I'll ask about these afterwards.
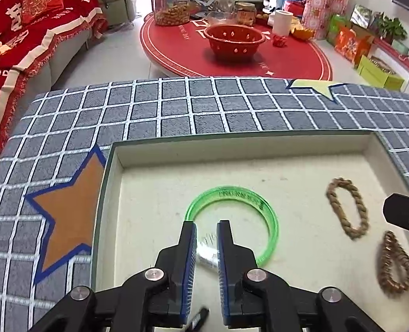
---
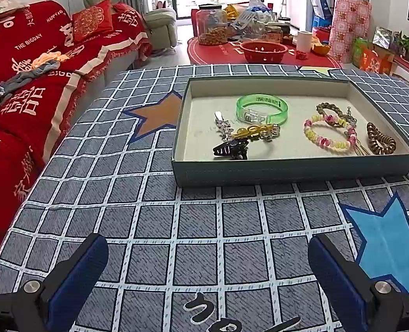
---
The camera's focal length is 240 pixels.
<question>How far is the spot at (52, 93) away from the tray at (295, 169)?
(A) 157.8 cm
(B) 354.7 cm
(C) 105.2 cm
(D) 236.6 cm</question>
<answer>C</answer>
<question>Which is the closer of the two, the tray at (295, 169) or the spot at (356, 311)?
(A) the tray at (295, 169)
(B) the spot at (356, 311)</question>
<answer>B</answer>
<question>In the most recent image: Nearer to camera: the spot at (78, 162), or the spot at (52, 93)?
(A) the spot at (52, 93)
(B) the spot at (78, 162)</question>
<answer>B</answer>
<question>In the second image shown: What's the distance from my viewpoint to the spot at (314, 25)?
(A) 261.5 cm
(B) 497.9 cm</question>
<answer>A</answer>
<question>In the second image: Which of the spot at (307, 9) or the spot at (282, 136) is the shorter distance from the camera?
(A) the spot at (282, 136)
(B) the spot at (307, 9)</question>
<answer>A</answer>
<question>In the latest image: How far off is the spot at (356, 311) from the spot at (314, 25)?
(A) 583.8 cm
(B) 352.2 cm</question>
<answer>B</answer>
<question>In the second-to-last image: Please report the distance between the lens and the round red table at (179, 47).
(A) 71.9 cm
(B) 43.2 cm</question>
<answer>A</answer>
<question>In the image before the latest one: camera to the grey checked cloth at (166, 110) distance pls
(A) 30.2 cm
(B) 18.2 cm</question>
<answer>A</answer>
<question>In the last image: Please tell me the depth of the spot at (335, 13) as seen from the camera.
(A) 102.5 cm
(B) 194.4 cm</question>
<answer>B</answer>
